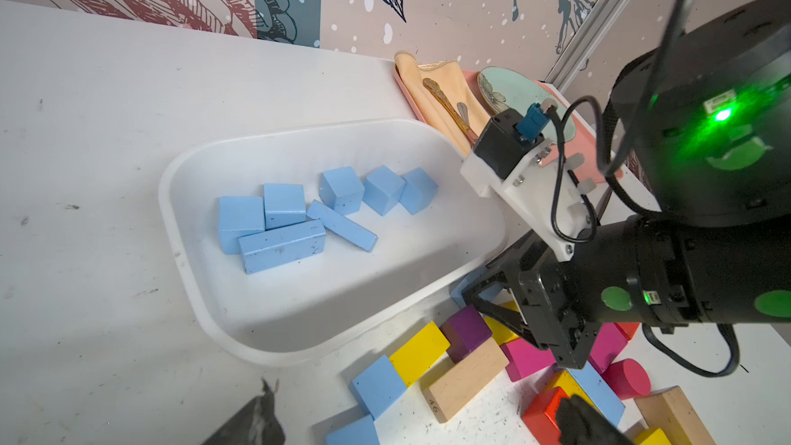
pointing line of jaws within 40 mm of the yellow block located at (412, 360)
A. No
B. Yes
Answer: A
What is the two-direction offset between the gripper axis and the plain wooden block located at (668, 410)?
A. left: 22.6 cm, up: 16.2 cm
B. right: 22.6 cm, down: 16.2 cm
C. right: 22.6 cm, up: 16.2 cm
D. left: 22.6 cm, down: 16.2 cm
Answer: B
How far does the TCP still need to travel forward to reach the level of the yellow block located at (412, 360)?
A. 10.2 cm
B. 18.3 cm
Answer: A
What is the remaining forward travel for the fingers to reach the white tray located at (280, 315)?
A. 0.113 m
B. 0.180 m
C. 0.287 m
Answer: A
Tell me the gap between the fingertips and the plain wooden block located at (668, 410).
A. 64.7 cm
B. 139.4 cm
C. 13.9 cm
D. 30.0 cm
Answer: D
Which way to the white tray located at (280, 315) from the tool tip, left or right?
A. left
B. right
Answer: A
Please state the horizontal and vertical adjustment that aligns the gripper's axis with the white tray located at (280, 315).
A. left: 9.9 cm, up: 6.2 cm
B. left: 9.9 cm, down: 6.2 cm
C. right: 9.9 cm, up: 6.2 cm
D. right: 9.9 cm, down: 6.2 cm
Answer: B
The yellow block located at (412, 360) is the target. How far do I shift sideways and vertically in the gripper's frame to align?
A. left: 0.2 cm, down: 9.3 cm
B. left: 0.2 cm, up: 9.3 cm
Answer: A
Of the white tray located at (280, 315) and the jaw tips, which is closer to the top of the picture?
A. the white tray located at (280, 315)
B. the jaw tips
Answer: A
